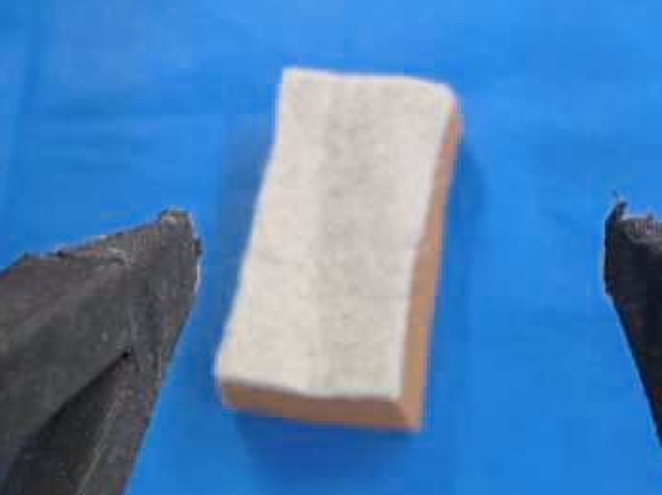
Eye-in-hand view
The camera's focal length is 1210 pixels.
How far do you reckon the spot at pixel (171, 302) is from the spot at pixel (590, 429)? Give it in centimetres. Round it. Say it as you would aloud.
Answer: twenty-two centimetres
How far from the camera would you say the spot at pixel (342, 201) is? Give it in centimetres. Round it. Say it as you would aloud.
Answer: thirty-five centimetres
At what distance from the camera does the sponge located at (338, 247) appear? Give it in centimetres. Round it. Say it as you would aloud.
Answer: thirty-five centimetres
